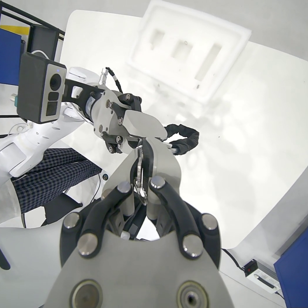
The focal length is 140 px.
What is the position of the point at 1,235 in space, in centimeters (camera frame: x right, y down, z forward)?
(-34.4, 18.5, 27.2)

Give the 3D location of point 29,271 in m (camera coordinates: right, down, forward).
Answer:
(-0.243, 0.232, 0.242)

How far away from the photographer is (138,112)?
172 mm

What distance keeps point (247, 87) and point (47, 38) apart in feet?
4.064

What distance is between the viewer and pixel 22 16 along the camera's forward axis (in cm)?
129.4

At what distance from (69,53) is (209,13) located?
37.67 inches

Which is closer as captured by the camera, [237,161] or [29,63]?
[29,63]

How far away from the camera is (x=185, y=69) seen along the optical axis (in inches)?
15.77

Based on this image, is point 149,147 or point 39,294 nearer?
point 149,147

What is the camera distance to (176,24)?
38.1 cm

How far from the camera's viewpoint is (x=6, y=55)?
123.8 cm

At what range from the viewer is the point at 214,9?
2.773 feet

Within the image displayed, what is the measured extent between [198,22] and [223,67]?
14.7cm

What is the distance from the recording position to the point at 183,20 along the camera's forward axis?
37.2cm

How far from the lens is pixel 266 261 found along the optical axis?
1.103 meters

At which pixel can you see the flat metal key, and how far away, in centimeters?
(139, 170), 11.7 centimeters

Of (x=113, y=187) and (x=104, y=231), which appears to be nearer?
(x=104, y=231)

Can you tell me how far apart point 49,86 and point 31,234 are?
39.1cm
